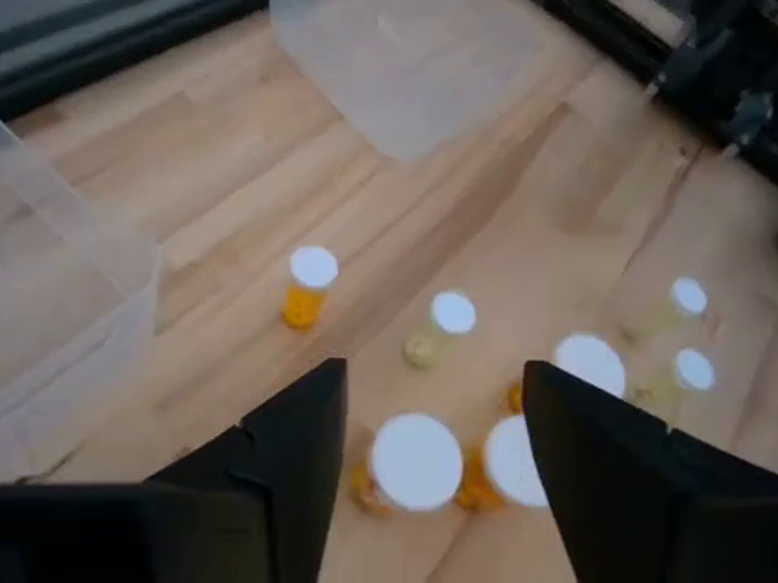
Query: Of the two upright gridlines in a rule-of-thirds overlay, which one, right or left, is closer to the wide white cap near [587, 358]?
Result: right
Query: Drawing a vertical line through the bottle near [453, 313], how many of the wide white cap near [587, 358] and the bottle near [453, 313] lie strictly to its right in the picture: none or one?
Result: one
